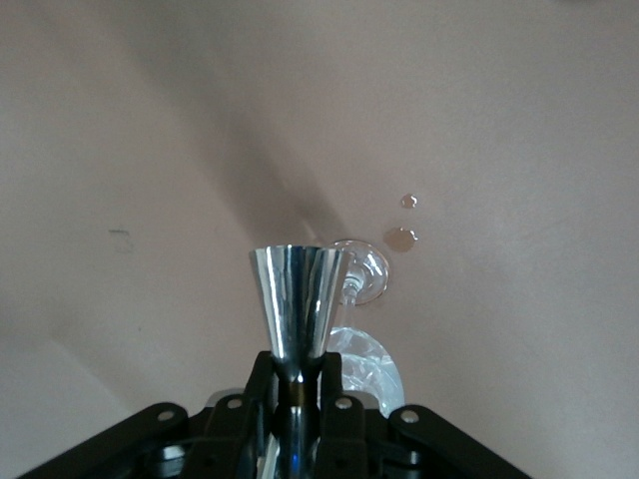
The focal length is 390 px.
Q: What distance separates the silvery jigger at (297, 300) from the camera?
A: 141 mm
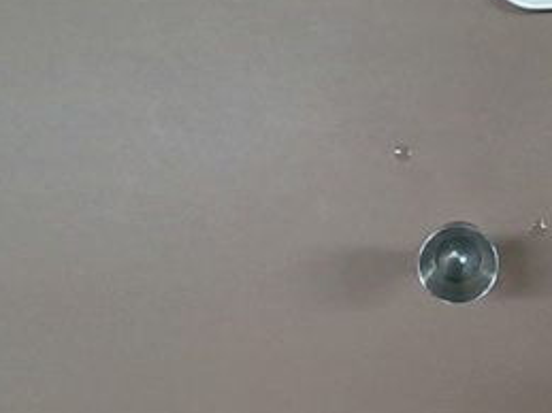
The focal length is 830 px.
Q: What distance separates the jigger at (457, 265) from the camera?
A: 581 mm
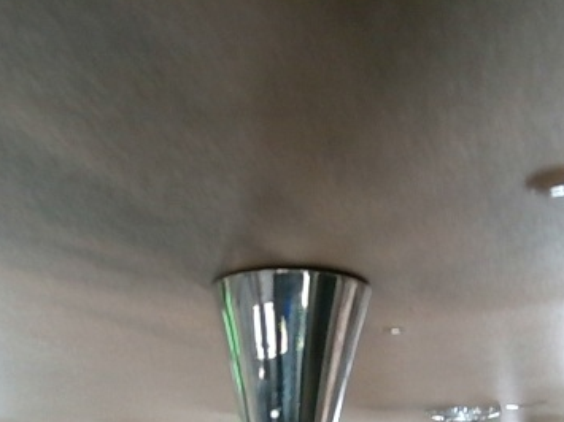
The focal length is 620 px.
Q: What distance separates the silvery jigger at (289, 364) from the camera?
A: 140 mm
